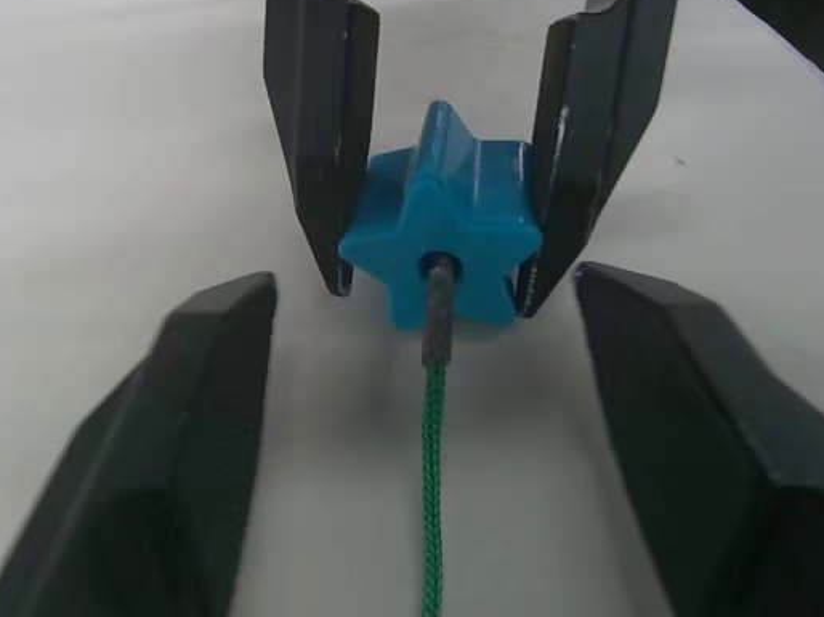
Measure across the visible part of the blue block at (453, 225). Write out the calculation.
Physical size ≈ 2.9 cm
Opposite edges: (362, 192), (531, 254)
Apparent size = sqrt((531 - 362)^2 + (254 - 192)^2) = 180 px
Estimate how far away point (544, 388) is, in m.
0.102
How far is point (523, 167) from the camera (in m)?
0.100
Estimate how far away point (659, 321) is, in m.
0.072
